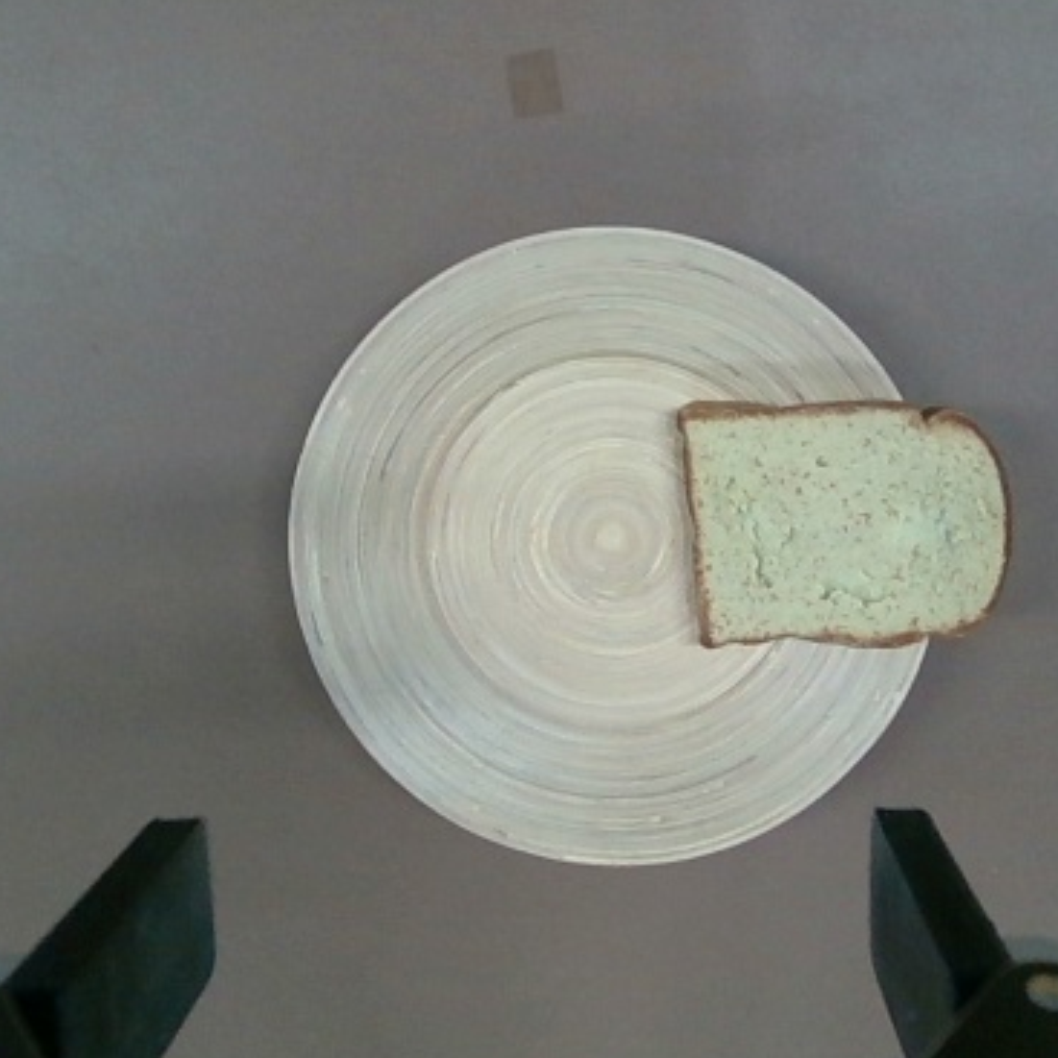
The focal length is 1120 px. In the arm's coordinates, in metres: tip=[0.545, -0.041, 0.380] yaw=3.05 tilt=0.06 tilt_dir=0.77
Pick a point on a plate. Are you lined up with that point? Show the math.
Plate: pixel (488, 529)
Going straight down, the gripper lands at: (628, 436)
Offset right in the picture ≈ -0.068 m
Offset up in the picture ≈ -0.044 m
Picture right, in the arm's axes = (cos(yaw), sin(yaw)) = (cos(3.05), sin(3.05)) = (-0.996, 0.091)
Picture up, in the arm's axes = (-sin(yaw), cos(yaw)) = (-0.091, -0.996)
Move = offset right × picture right + offset up × picture up = -0.068 × (-0.996, 0.091) + (-0.044) × (-0.091, -0.996) = (0.072, 0.038) m
Goal = tip + move = (0.545, -0.041) + (0.072, 0.038) = (0.617, -0.003) m
Length of the move = √(0.072² + 0.038²) = 0.081 m
Lined up (within 0.02 m)? 0.081 ≥ 0.02, so no
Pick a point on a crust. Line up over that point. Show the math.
Crust: pixel (926, 416)
Going straight down, the gripper lands at: (628, 436)
Offset right in the picture ≈ 0.131 m
Offset up in the picture ≈ 0.015 m
Picture right, in the arm's axes = (cos(yaw), sin(yaw)) = (cos(3.05), sin(3.05)) = (-0.996, 0.091)
Picture up, in the arm's axes = (-sin(yaw), cos(yaw)) = (-0.091, -0.996)
Move = offset right × picture right + offset up × picture up = 0.131 × (-0.996, 0.091) + 0.015 × (-0.091, -0.996) = (-0.132, -0.003) m
Goal = tip + move = (0.545, -0.041) + (-0.132, -0.003) = (0.413, -0.044) m
Length of the move = √((-0.132)² + (-0.003)²) = 0.132 m
Lined up before the move (within 0.02 m)? 0.132 ≥ 0.02, so no
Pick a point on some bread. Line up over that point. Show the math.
Bread: pixel (848, 517)
Going straight down, the gripper lands at: (628, 436)
Offset right in the picture ≈ 0.099 m
Offset up in the picture ≈ -0.032 m
Picture right, in the arm's axes = (cos(yaw), sin(yaw)) = (cos(3.05), sin(3.05)) = (-0.996, 0.091)
Picture up, in the arm's axes = (-sin(yaw), cos(yaw)) = (-0.091, -0.996)
Move = offset right × picture right + offset up × picture up = 0.099 × (-0.996, 0.091) + (-0.032) × (-0.091, -0.996) = (-0.096, 0.041) m
Goal = tip + move = (0.545, -0.041) + (-0.096, 0.041) = (0.449, 0.000) m
Length of the move = √((-0.096)² + 0.041²) = 0.104 m
Lined up before the move (within 0.02 m)? 0.104 ≥ 0.02, so no
